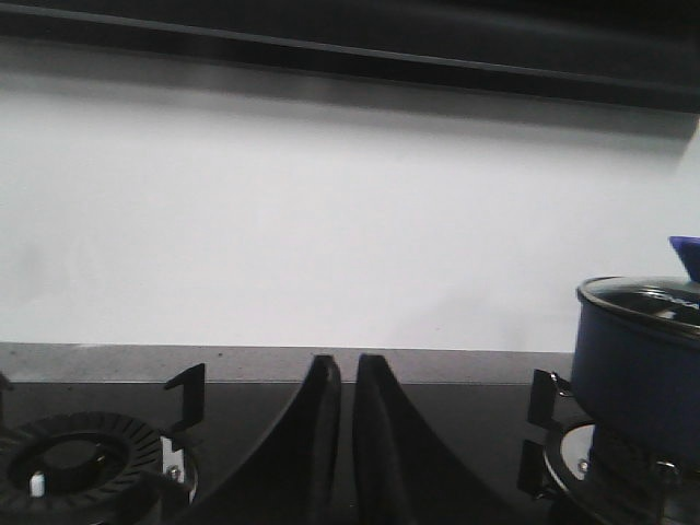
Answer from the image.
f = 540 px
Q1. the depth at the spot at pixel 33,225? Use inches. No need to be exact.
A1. 21 inches.

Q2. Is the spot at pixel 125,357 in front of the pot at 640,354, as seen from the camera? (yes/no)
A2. No.

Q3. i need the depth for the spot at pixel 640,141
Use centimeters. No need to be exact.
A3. 64 centimeters.

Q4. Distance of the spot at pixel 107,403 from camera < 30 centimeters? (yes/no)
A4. No.

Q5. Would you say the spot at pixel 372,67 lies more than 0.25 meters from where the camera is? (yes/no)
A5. Yes.

